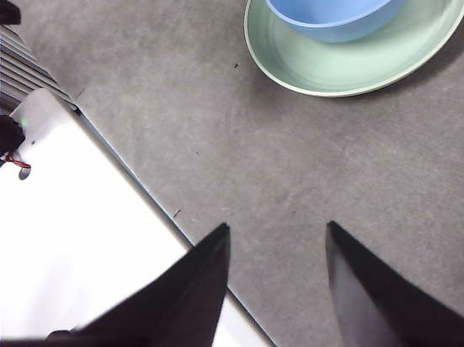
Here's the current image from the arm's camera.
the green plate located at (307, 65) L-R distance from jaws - 0.029 m right
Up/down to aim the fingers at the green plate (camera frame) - up
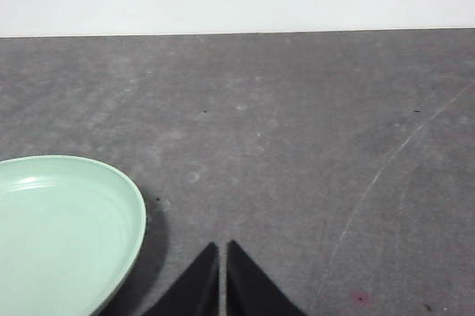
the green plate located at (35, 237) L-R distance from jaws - 0.138 m left
